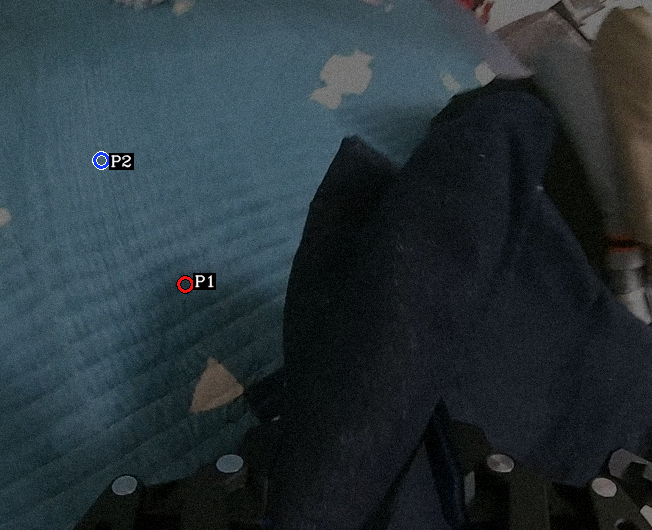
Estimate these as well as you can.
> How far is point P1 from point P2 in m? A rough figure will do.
Roughly 0.13 m
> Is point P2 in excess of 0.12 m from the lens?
Yes
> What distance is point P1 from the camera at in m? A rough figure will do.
Roughly 0.24 m
